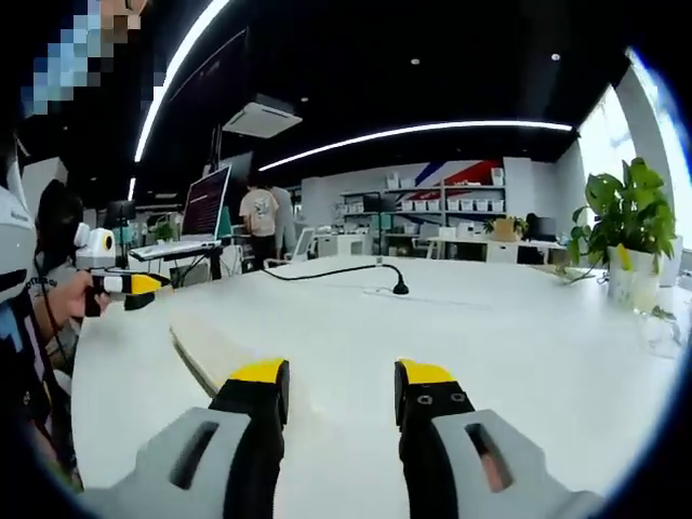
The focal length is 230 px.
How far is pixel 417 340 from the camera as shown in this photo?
10.82 inches

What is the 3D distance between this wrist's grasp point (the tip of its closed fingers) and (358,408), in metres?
0.077

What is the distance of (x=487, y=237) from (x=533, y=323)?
8.923 feet

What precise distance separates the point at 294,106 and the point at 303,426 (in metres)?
3.465

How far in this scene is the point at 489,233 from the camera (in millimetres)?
2618

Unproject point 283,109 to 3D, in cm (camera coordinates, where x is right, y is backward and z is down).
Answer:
(-79.3, -248.1, -199.8)

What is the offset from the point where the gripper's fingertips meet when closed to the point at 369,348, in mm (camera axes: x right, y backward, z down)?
(20, -135, 54)

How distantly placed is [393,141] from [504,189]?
263.9 cm

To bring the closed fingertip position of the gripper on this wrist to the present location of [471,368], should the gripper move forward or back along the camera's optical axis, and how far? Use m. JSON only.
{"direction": "forward", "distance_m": 0.067}

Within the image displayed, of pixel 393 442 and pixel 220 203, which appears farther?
pixel 220 203

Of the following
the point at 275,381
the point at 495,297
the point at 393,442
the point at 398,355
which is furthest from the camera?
the point at 495,297

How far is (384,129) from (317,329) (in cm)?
394.1

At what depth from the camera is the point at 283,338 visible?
0.289 meters

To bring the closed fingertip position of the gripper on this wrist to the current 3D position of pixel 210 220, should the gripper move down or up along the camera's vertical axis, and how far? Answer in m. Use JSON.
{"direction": "up", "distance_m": 0.178}

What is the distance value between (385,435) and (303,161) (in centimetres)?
591.8

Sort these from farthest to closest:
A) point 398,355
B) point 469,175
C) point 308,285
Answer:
point 469,175, point 308,285, point 398,355

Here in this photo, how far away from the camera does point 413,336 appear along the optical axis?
0.932 ft

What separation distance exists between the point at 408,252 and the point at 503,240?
2.639 meters

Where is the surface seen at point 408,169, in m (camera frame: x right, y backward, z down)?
(1.515, -4.873, -2.114)

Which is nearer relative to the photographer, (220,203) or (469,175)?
(220,203)

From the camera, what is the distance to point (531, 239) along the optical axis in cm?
222.2

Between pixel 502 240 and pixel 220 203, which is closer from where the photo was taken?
pixel 220 203

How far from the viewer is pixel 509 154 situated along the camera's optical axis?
11.711ft

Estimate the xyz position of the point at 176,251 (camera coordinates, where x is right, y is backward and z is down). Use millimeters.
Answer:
(-438, -482, -21)

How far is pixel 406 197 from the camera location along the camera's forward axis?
4.912 m

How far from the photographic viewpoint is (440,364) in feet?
0.695

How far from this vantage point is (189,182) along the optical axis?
4.374m
